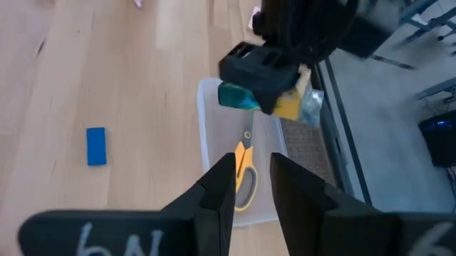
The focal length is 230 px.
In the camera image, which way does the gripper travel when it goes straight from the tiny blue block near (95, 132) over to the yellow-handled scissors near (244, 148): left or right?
right
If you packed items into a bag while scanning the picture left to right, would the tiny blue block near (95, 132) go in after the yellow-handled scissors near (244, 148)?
no
